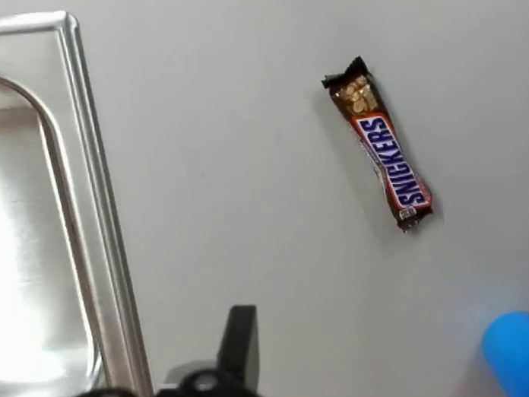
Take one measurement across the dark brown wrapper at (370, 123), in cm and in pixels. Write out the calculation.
Actual span ≈ 12.2 cm
Opposite edges: (343, 72), (421, 218)
Span in the image = √((421 − 343)² + (218 − 72)²) = 166 px
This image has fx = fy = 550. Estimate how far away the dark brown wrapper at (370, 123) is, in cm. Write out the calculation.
Distance from the camera = focal length × actual span ÷ span in the image = 550 × 12.2 ÷ 166 = 40.4 cm
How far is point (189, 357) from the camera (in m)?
0.466
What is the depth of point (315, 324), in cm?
46.6
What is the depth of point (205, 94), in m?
0.403
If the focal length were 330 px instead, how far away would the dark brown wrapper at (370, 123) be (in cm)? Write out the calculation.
Distance from the camera = focal length × actual span ÷ span in the image = 330 × 12.2 ÷ 166 = 24.3 cm
